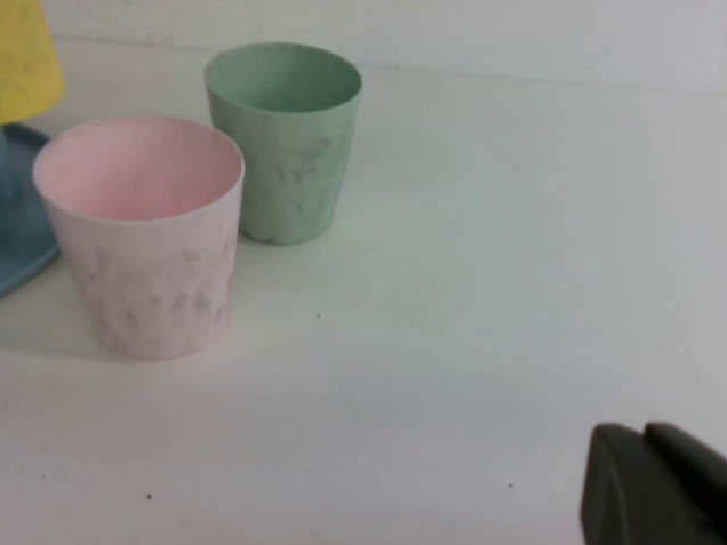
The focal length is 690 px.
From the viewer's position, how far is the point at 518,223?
0.419 metres

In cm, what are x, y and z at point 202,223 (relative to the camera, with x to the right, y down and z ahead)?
(-5.9, -1.8, 25.7)

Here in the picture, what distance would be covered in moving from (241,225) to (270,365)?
9.7cm

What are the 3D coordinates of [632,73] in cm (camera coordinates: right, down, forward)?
(22.5, -16.6, 58.9)

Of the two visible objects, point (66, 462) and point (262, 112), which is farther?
point (262, 112)

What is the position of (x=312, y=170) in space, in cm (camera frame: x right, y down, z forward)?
(-2.5, -5.0, 34.2)

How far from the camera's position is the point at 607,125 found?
1.748ft

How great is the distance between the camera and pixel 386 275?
369mm

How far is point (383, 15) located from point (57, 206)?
0.376 m

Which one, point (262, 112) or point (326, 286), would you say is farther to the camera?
point (326, 286)

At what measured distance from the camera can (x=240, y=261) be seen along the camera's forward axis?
0.365 metres

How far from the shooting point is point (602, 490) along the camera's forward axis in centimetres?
10.7

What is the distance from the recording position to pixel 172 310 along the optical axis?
28.0 centimetres

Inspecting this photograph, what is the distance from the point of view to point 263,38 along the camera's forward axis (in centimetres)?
56.2

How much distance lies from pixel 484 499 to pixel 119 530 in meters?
0.136

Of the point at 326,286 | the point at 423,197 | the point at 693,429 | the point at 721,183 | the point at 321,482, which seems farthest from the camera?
the point at 721,183

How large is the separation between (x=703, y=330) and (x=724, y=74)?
1.074ft

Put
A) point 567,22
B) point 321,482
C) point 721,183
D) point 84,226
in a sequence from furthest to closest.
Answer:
1. point 567,22
2. point 721,183
3. point 321,482
4. point 84,226

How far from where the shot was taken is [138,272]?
26.0 cm

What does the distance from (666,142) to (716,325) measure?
0.664 feet

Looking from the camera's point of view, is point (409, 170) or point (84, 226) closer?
point (84, 226)

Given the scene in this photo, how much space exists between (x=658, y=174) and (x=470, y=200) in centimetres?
14.7

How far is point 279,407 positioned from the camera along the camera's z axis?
0.295 meters
